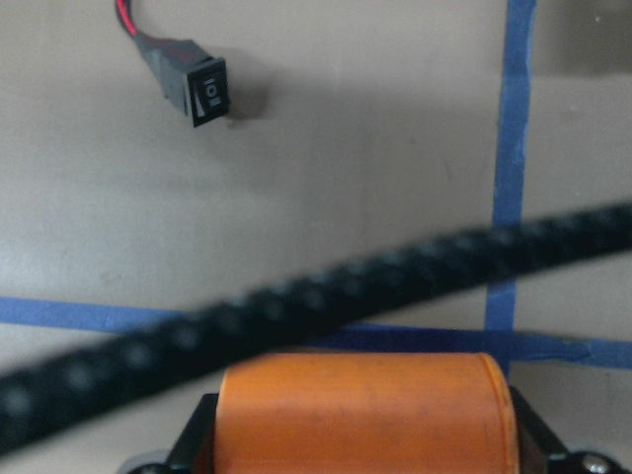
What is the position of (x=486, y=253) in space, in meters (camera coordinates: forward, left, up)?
(0.164, -0.060, -0.005)

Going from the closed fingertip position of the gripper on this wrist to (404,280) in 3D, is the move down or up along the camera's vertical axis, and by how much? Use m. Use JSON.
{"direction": "up", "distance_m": 0.042}

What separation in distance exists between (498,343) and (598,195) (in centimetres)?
6.3

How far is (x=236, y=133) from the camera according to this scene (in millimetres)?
169

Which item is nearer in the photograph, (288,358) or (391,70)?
(288,358)

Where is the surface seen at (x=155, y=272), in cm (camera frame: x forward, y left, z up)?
(17.2, 6.1, -1.2)

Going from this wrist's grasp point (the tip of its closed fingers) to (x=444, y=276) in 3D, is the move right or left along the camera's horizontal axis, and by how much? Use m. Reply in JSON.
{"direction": "right", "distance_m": 0.033}

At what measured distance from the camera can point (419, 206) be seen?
0.17 meters

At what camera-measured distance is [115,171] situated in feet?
0.56

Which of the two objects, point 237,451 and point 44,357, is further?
point 44,357

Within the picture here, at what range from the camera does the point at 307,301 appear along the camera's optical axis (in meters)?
0.17

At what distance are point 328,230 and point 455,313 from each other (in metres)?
0.06

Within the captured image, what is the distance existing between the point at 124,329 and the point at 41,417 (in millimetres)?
38

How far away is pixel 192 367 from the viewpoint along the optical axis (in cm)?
16.9

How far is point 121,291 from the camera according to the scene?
0.17 meters

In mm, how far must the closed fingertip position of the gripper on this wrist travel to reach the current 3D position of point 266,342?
38

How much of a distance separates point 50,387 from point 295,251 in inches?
4.14

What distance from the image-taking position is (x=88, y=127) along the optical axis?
173mm

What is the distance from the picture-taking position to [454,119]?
6.46 inches

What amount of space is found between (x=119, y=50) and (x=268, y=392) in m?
0.14

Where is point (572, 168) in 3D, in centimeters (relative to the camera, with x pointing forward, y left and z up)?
(16.1, -8.9, 2.5)

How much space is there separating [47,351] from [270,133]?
119 millimetres

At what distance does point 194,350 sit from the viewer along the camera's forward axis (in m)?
0.17

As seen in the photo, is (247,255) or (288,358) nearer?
(288,358)

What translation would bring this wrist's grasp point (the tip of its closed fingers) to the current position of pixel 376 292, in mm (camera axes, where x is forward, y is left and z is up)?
(7, -9, 38)
